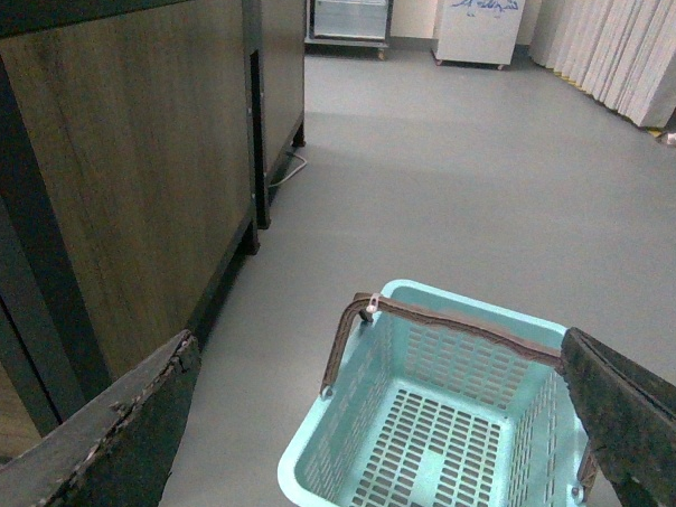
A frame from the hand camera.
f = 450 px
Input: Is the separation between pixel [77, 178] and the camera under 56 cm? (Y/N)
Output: Y
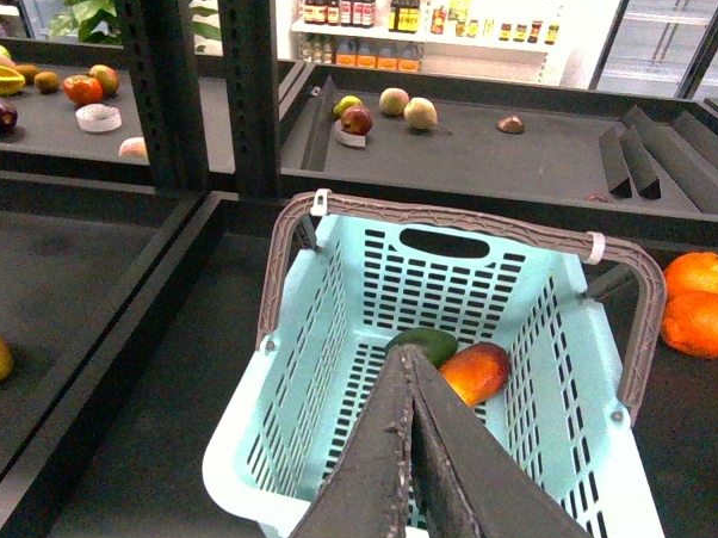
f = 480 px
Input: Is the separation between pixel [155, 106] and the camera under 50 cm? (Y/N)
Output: N
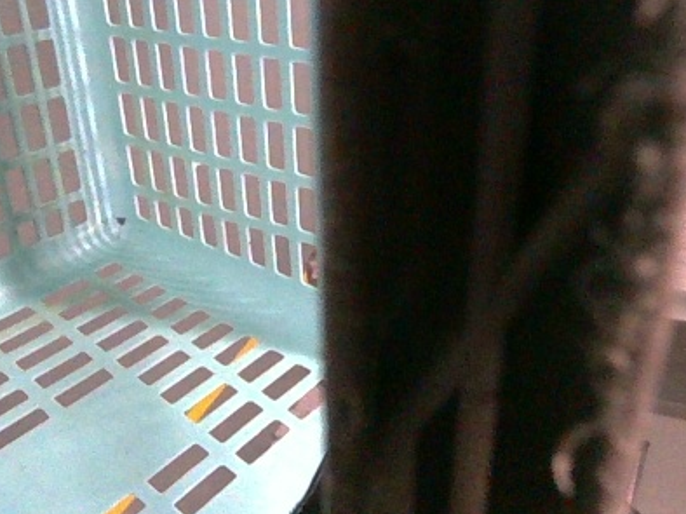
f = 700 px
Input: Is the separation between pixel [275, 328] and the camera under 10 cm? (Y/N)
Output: N
